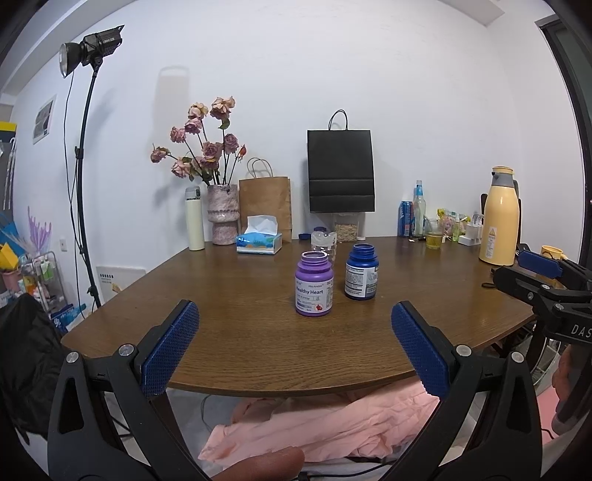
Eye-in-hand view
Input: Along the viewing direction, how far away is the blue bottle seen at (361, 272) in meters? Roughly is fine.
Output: Approx. 0.40 metres.
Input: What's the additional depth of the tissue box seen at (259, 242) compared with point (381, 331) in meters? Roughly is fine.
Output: Approx. 0.43 metres.
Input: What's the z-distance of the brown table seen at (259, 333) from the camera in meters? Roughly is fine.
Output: Approx. 0.31 metres.
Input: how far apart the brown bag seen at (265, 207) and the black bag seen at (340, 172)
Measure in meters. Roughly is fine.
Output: Approx. 0.33 metres.
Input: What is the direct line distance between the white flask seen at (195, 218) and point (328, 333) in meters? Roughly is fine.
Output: Approx. 0.66 metres.
